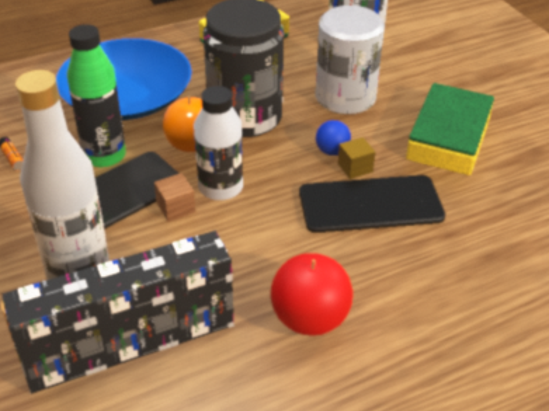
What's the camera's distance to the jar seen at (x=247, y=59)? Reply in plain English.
The range from the camera to the jar seen at (x=247, y=59) is 83.1 cm.
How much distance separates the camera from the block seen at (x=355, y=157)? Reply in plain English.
The camera sees the block seen at (x=355, y=157) at a depth of 84.3 cm.
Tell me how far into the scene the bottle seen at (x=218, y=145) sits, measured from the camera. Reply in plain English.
From the lens, the bottle seen at (x=218, y=145) is about 78.5 cm away.
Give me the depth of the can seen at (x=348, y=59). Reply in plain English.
By my estimate, the can seen at (x=348, y=59) is 88.7 cm from the camera.
